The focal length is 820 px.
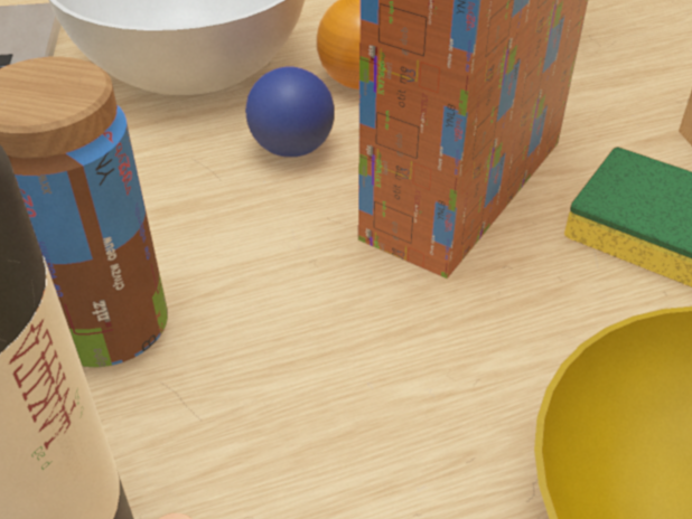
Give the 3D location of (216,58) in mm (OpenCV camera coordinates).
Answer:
(-83, -129, 527)

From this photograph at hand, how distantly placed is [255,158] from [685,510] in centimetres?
32.5

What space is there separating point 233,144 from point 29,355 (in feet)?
1.094

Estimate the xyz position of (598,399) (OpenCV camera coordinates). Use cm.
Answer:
(11.2, 6.3, 36.6)

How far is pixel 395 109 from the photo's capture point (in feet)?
1.311

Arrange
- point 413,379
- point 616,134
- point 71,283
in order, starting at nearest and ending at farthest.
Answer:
point 71,283
point 413,379
point 616,134

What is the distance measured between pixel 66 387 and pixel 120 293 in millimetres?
125

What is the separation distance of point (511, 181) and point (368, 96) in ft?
0.398

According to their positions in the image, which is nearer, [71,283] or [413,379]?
[71,283]

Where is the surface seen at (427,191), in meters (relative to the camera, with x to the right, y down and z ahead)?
(0.042, -0.035, 0.420)

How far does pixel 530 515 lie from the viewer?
34.7 cm

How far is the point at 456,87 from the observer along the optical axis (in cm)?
37.2

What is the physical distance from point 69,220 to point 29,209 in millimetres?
16

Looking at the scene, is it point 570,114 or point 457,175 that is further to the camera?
point 570,114

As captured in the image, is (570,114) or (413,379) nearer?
(413,379)

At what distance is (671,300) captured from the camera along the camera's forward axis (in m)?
0.439

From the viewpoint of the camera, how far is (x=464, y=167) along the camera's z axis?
40.3cm

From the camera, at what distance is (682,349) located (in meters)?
0.381

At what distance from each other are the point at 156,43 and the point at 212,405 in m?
0.241

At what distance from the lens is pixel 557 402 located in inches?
13.65

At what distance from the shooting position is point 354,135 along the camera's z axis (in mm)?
552

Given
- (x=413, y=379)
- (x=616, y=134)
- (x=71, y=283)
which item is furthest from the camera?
(x=616, y=134)

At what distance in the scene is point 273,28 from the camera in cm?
53.7
